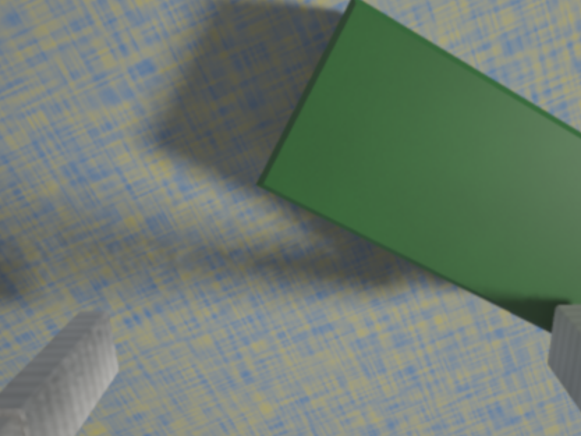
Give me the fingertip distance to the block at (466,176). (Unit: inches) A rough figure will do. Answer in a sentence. The fingertips are 2 inches from the block at (466,176).
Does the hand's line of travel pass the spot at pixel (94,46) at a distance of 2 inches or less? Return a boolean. false
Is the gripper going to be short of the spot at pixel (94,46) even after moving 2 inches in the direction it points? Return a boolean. false
